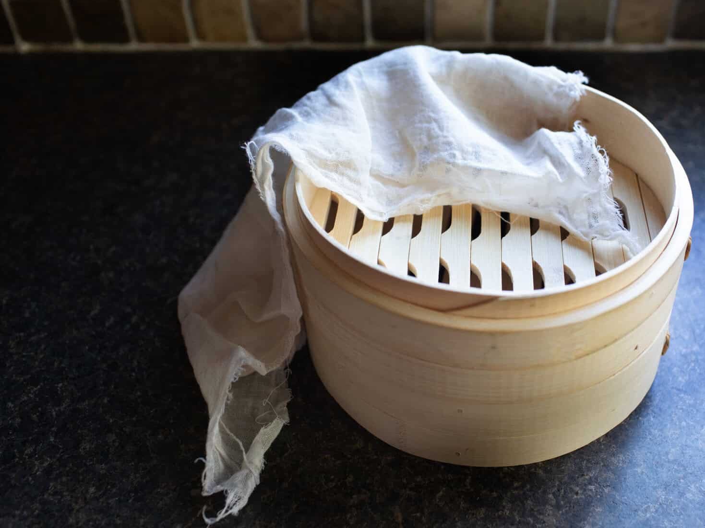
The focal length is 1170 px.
What's the length of the vector from the bamboo steamer rim at (577,287) to the brown ceramic tile at (41,20)?
A. 636 mm
B. 1075 mm
C. 376 mm
D. 223 mm
-> A.
Which is closer to the camera if you compare the bamboo steamer basket at (494,330) and the brown ceramic tile at (41,20)?
A. the bamboo steamer basket
B. the brown ceramic tile
-> A.
Which has the larger distance to the camera, the point at (239,112) or the point at (226,381)?
A. the point at (239,112)
B. the point at (226,381)
-> A.
Is the bamboo steamer rim at (577,287) or is the point at (476,21) the farther one from the camera?
A. the bamboo steamer rim at (577,287)
B. the point at (476,21)
-> B.
Let me know the depth of the point at (60,236).
A. 859 mm
B. 3455 mm
C. 1723 mm
D. 6929 mm
-> A.
From the point at (226,381), how far is the bamboo steamer basket at (494,330)?
A. 281 mm
B. 185 mm
-> B.
